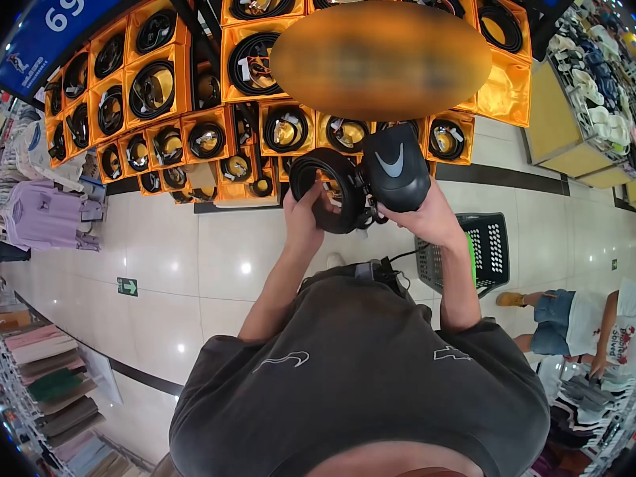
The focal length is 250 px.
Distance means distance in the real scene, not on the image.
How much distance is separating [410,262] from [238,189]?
3.814 feet

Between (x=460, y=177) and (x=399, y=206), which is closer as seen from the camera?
(x=399, y=206)

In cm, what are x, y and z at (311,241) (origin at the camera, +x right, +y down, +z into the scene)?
(-0.9, 0.4, 36.5)

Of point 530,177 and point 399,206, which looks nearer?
point 399,206

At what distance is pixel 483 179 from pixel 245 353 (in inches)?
77.25

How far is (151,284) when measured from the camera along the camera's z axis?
162.5 centimetres

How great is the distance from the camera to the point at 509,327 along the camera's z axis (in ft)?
4.88

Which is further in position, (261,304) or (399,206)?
(261,304)

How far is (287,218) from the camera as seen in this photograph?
36.5 centimetres

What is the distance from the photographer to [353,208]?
12.06 inches

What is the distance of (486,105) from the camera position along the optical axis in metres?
0.36

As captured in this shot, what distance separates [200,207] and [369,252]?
1.23 metres

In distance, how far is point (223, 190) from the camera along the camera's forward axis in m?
1.23

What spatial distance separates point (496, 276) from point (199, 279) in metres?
1.90

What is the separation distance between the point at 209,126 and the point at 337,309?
0.62 meters

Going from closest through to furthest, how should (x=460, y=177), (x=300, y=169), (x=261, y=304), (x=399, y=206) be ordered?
(x=399, y=206) → (x=300, y=169) → (x=261, y=304) → (x=460, y=177)

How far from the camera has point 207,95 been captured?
1.850 feet

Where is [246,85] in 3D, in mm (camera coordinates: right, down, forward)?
(-127, -263, 351)

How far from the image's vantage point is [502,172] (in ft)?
5.09

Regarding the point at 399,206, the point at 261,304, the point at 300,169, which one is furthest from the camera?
the point at 261,304

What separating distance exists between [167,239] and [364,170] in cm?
179.3

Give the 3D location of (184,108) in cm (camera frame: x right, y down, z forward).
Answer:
(-26.6, -25.2, 37.8)

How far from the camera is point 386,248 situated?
163.0cm
